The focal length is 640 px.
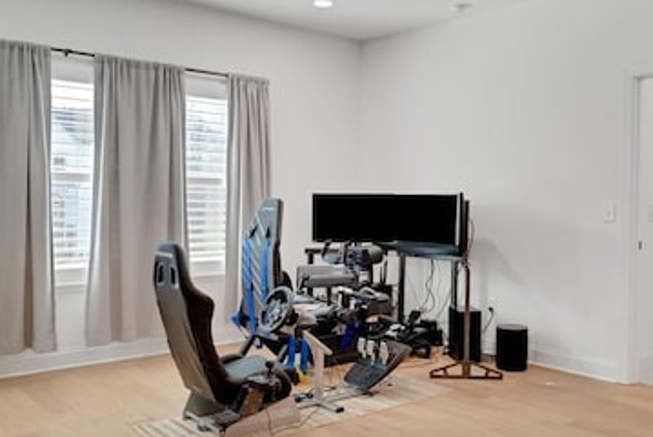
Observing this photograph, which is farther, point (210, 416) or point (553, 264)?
point (553, 264)

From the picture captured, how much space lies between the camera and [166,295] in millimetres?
3336

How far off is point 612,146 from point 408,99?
7.28 ft

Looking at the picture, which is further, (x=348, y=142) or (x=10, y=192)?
(x=348, y=142)

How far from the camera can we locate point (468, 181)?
18.2 feet

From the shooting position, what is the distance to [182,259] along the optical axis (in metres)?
3.29

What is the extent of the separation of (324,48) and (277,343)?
10.8ft

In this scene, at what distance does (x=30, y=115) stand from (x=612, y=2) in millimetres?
4273

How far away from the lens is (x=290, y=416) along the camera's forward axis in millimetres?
3725

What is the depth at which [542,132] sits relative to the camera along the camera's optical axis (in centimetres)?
492

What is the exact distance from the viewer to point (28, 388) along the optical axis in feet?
15.1

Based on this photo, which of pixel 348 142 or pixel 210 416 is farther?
pixel 348 142

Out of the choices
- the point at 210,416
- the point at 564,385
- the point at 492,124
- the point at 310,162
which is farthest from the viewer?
the point at 310,162

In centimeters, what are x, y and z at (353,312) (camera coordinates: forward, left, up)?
(453, -20, -65)

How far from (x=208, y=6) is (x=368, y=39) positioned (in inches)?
67.2

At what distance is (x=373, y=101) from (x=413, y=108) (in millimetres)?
614

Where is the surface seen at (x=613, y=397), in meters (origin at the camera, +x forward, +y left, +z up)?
(4.10, -1.91, -1.19)

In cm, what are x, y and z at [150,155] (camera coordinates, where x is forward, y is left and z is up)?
(538, 140, 51)

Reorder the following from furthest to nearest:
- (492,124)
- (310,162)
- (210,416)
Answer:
(310,162)
(492,124)
(210,416)

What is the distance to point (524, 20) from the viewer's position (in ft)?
16.6

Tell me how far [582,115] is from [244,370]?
3.03m

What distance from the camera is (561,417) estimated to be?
375 centimetres

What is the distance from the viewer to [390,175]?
636cm
